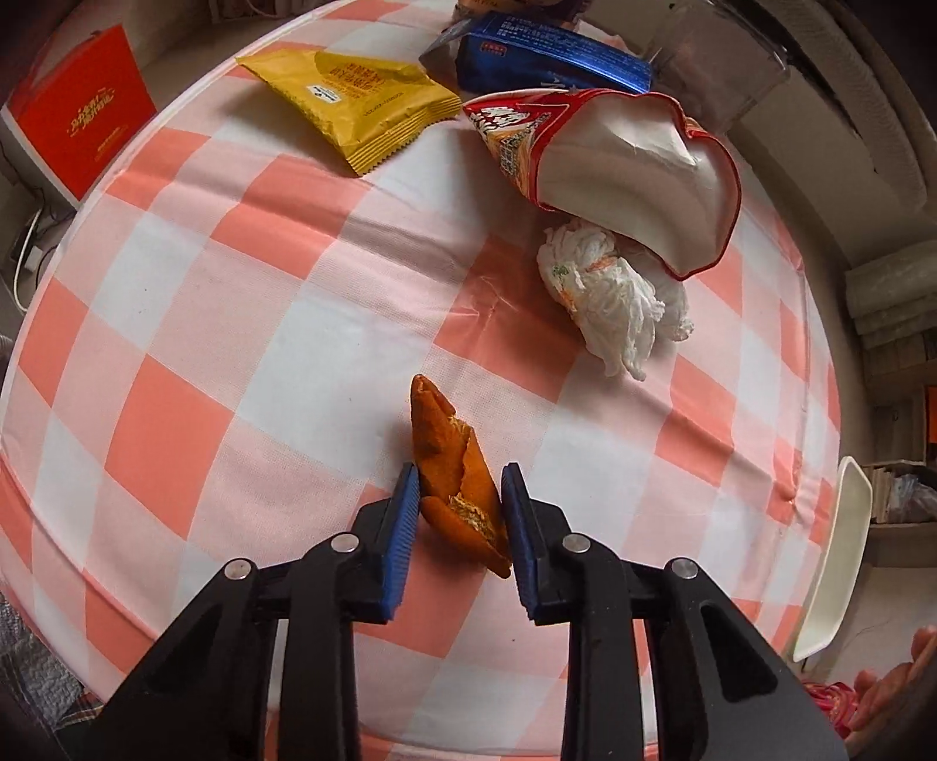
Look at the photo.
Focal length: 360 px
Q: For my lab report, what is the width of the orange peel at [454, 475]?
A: The orange peel at [454, 475]: about 2.2 centimeters.
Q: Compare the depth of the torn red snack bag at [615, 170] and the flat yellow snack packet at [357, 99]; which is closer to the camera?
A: That would be the torn red snack bag.
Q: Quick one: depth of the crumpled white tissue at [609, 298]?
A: Looks like 11.4 centimeters.
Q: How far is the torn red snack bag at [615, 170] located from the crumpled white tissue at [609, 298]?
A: Roughly 4.6 centimeters.
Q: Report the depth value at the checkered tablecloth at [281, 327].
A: I'd estimate 12.1 centimeters.
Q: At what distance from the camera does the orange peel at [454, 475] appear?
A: I'd estimate 11.2 centimeters.
